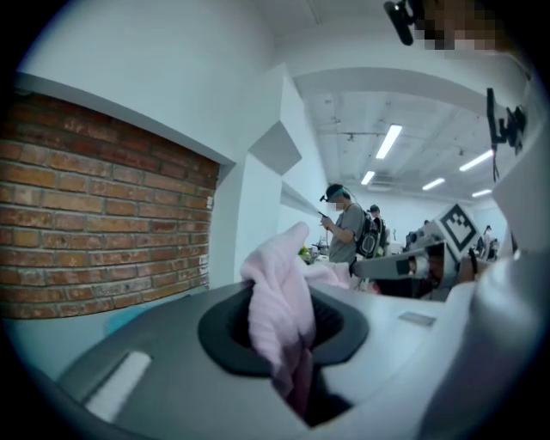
Query: Let me know the depth of the surface at <222, 154>. (in mm) Just the number.
Result: 524
Query: Find the depth of the surface at <228, 204>. (in mm) Just the number.
Result: 614
Query: Work out how far the surface at <371, 271> is from the camera's viewpoint. (in mm) Just the number.
Result: 146
Query: Which one is more distant from the lens: the surface at <265, 178> or the surface at <351, 185>?
Result: surface at <351, 185>
Query: Say whether the surface at <250, 105> is located less than 300 mm from the camera that shot this.
Result: no
Query: how far away is the surface at <348, 159> from the camera in this shot
(in mm) Just the number.
Result: 3334
